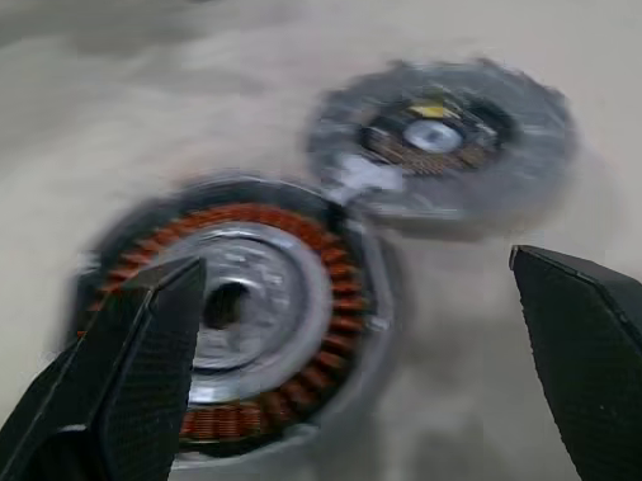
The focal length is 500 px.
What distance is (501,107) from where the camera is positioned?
0.187 metres

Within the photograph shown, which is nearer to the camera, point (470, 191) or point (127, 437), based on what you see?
point (127, 437)

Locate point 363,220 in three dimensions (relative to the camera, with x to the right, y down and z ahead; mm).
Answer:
(14, -7, 162)

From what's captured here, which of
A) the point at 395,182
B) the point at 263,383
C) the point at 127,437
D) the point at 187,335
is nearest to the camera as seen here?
the point at 127,437

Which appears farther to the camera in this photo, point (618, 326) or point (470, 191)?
point (470, 191)

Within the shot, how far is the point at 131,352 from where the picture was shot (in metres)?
0.066

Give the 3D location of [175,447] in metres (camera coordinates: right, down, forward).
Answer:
(-0.024, 0.034, 0.081)

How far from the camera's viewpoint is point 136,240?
15.6 cm

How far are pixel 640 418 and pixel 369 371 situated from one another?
0.236ft

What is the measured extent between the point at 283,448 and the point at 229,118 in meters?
0.154

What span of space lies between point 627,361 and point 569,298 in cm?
1.5

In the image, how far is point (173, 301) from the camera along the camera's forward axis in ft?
0.268

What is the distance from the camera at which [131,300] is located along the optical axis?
0.247ft

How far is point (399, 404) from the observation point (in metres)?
0.140

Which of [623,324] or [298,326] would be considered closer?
[623,324]

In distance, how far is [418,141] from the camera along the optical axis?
18.2 cm

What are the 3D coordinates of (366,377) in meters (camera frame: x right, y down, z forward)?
(0.012, 0.035, 0.130)

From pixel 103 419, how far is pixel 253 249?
3.56 inches

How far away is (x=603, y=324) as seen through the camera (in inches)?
2.85

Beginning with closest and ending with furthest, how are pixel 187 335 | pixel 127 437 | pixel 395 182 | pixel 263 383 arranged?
1. pixel 127 437
2. pixel 187 335
3. pixel 263 383
4. pixel 395 182

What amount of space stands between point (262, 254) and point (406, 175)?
59mm

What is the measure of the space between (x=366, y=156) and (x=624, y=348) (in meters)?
0.123

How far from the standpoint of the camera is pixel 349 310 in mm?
138
